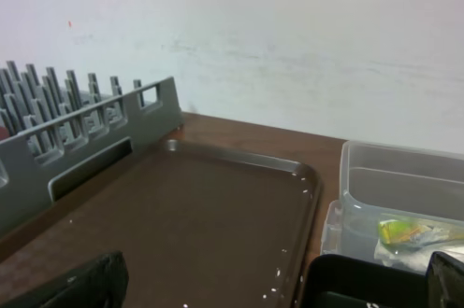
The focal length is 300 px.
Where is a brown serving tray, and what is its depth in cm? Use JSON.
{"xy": [201, 208], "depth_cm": 39.1}
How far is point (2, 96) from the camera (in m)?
0.622
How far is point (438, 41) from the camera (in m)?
0.482
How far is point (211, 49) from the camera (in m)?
0.603
